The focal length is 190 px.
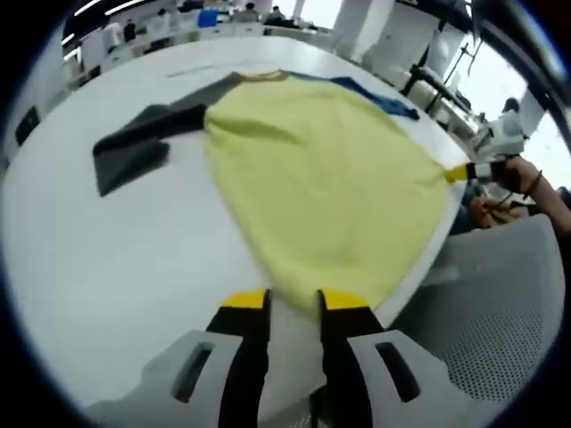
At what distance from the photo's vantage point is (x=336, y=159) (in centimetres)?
21.0

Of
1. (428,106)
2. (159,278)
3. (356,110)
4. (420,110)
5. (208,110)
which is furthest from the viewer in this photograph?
(428,106)

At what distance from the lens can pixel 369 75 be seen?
571mm

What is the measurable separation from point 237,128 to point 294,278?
17.0 centimetres

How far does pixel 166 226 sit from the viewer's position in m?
0.131

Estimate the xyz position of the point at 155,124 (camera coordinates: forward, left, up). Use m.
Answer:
(0.180, 0.177, 0.111)

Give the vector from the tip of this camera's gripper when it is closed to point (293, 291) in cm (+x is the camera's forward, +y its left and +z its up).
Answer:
(0.2, -0.3, -0.7)

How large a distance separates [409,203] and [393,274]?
98 millimetres

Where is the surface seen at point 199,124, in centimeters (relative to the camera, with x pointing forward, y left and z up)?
(20.4, 11.8, 10.9)

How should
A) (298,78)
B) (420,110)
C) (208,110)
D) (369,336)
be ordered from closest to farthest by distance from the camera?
(369,336), (208,110), (298,78), (420,110)

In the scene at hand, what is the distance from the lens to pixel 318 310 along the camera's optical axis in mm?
121

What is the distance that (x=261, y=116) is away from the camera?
219mm

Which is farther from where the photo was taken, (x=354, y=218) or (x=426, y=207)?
(x=426, y=207)

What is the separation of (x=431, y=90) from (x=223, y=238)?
80.25 inches

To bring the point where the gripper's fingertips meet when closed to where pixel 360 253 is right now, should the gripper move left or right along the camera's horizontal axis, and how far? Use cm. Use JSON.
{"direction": "right", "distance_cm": 6.2}

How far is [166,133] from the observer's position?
184 millimetres

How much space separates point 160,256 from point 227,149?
0.409 ft

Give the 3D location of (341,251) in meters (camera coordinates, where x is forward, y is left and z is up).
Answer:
(0.151, -0.041, -0.034)

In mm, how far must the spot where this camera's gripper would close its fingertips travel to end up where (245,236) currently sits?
48

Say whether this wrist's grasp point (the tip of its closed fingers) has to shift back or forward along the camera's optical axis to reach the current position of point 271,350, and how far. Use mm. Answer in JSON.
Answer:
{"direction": "back", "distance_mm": 23}

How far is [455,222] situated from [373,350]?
0.940ft

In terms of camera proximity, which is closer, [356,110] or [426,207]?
[426,207]

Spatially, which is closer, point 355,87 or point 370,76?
point 355,87

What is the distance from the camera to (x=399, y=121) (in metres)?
0.345

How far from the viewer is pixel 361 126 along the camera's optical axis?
0.891ft

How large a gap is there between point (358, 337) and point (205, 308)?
0.327 ft

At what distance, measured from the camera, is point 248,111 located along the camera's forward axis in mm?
219
